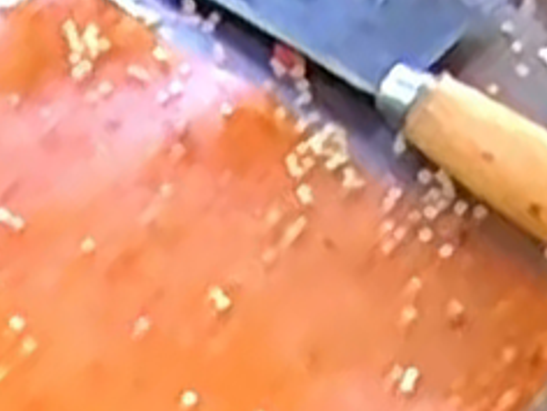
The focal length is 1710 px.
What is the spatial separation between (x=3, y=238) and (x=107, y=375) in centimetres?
6.6

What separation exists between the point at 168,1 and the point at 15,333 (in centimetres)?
16.9

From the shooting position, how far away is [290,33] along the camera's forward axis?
2.094 ft

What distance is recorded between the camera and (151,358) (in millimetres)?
547

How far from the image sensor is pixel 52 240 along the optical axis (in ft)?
1.889

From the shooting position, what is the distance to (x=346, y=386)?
54.5 cm

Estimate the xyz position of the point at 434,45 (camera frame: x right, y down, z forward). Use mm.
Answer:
(60, -60, 640)

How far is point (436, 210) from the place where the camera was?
1.959 ft

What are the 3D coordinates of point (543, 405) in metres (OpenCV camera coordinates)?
(0.087, 0.064, 0.547)

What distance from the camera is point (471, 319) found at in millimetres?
568

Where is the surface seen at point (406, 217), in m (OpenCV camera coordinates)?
(0.046, 0.004, 0.592)

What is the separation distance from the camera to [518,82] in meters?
0.652

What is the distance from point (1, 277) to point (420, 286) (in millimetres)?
140

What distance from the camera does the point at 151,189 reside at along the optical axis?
1.934ft

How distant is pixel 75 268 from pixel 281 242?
7.1cm

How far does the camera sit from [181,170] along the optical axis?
1.958 feet

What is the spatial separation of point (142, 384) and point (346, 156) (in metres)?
0.120

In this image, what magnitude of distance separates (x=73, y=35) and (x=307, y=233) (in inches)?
4.98
